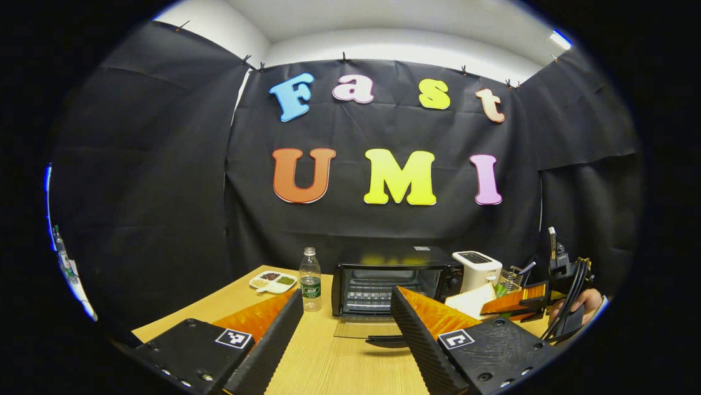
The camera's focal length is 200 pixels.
Roughly how far is the spot at pixel [224, 140] from the spot at pixel [202, 194] in the actual scene (mm)? Number only.
312
The spot at pixel [224, 140] is how far from the camera (mm)? Number only.
782
checking depth order, the spot at pixel [249, 299] or the spot at pixel [341, 156] nearer the camera?
spot at pixel [249, 299]
Need depth of the spot at pixel [202, 194] from the camera. (in mm) Number only.
690
